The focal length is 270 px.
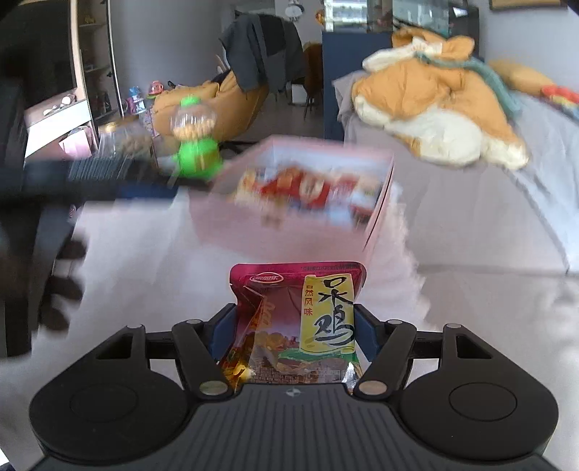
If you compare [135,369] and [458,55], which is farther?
[458,55]

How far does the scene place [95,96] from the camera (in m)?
1.710

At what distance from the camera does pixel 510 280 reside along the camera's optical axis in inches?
13.81

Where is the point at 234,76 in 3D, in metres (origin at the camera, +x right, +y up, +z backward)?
(-0.331, 0.947, -1.295)

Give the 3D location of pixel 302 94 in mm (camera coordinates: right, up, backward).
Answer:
(128, 1977, -3191)

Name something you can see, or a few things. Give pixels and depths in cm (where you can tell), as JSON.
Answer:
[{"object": "pale tabletop", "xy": [137, 261], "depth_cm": 29.2}, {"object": "pink box", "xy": [380, 203]}]

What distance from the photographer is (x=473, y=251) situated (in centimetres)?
41.6

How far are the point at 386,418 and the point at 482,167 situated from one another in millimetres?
834

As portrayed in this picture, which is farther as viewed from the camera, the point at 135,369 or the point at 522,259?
the point at 522,259

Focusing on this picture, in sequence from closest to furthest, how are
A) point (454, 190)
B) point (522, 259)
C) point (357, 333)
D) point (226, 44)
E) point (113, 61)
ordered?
point (357, 333) < point (522, 259) < point (454, 190) < point (226, 44) < point (113, 61)

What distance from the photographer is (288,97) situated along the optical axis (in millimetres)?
3501

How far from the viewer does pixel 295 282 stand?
12.9 cm

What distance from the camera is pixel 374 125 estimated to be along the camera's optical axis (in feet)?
3.185

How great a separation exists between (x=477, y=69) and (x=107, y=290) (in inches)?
50.93

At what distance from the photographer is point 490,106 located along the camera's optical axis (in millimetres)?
617

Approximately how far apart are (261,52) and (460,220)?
1266mm

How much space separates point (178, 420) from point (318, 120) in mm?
2972

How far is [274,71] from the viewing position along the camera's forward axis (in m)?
1.230
